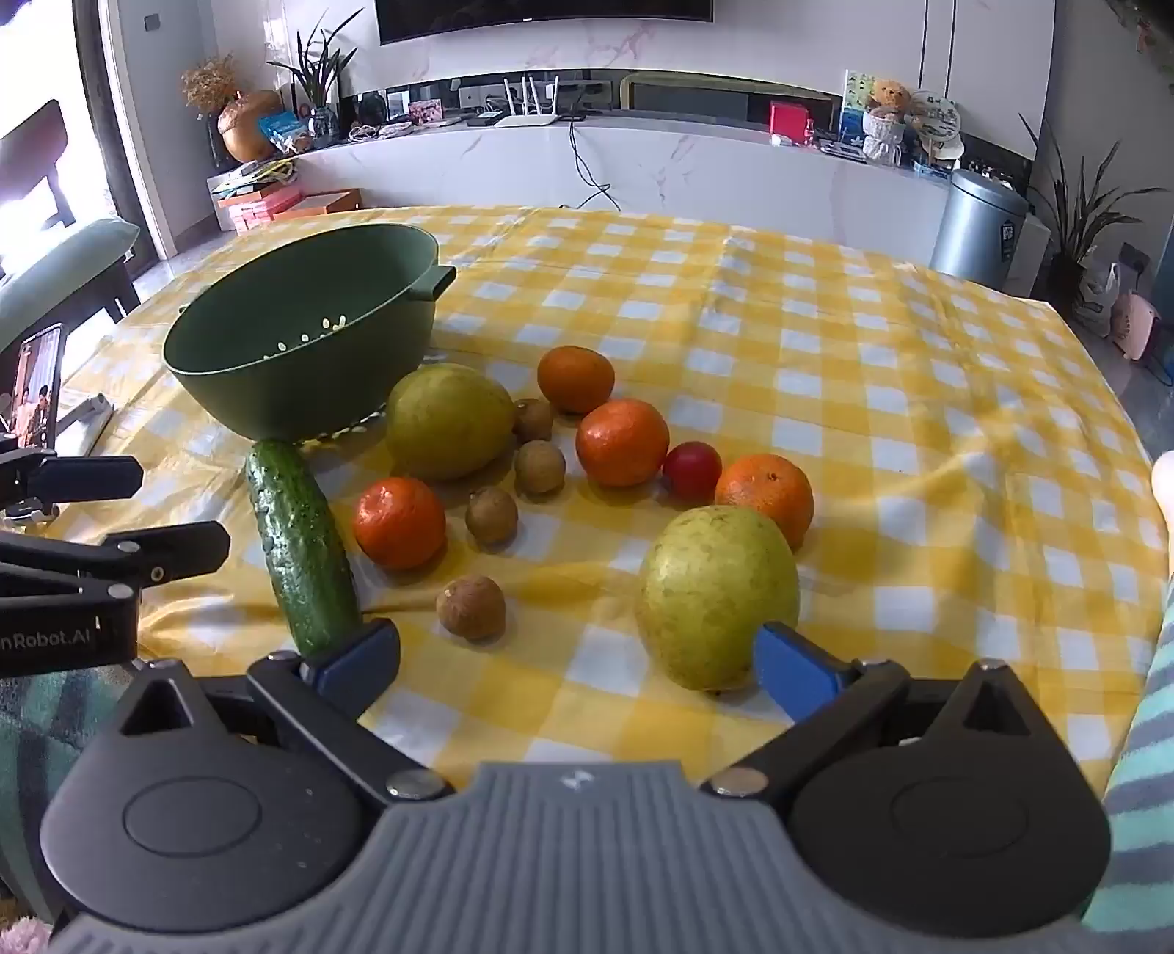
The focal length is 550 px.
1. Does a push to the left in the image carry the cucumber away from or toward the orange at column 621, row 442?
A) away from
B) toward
A
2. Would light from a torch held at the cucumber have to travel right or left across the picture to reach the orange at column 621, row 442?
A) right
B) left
A
